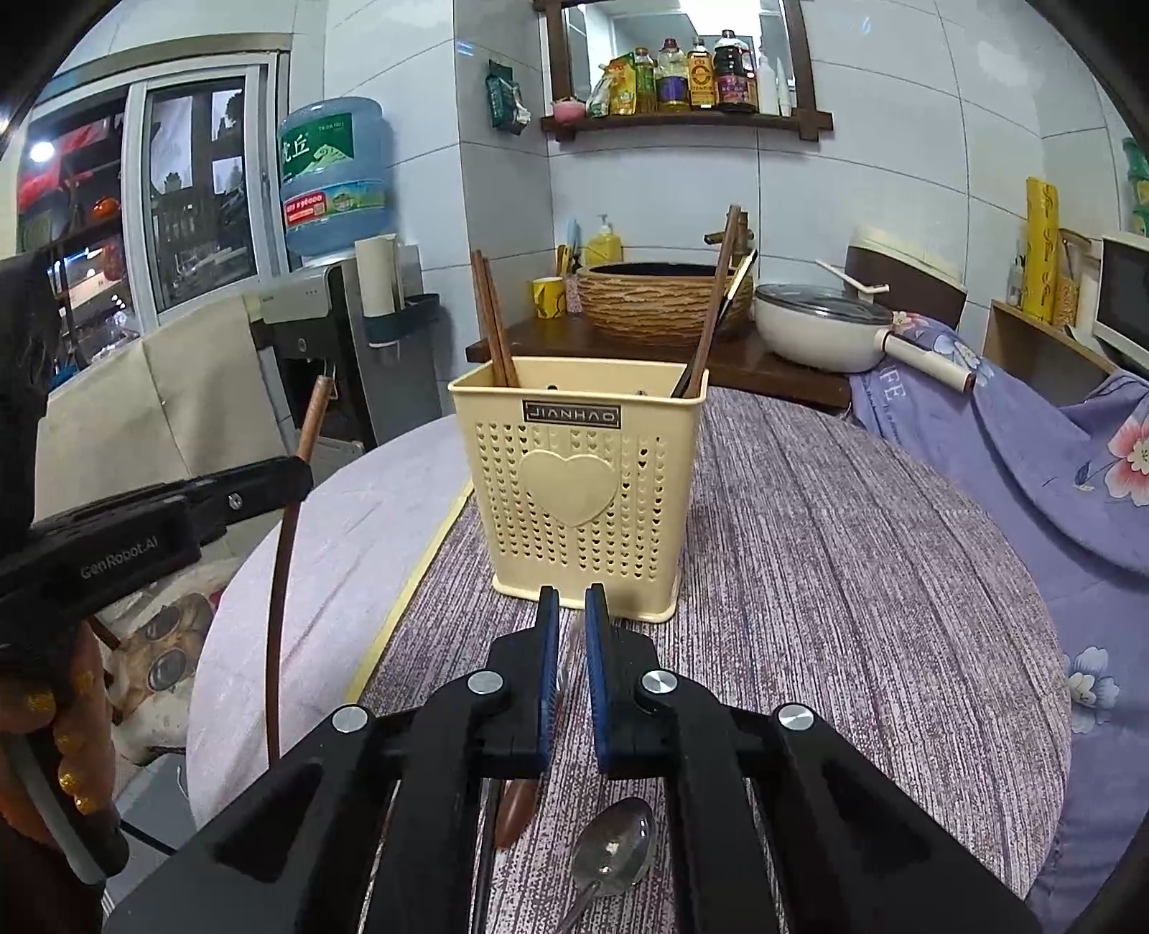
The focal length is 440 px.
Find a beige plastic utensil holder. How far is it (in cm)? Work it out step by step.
Position in the image: (580, 458)
Endpoints: (469, 465), (689, 496)
Size in pixels = √((689 − 469)² + (496 − 465)²) = 222 px
Real size ≈ 12.7 cm
Depth = focal length × real size / size in pixels = 440 × 12.7 / 222 = 25.2 cm
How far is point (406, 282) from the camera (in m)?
0.921
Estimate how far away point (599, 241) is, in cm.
106.5
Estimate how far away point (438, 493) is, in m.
0.436
